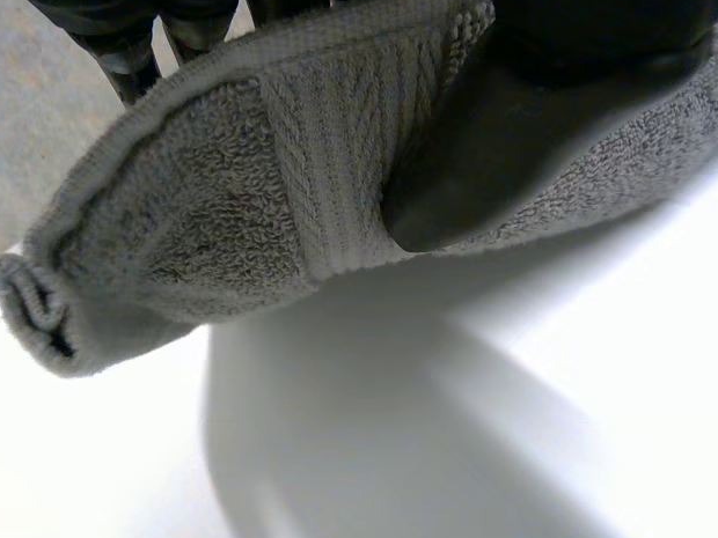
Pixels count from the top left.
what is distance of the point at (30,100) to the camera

0.560 meters

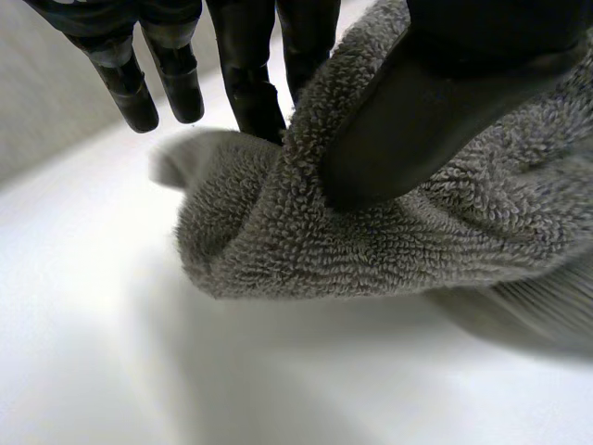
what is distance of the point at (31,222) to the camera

0.426 meters

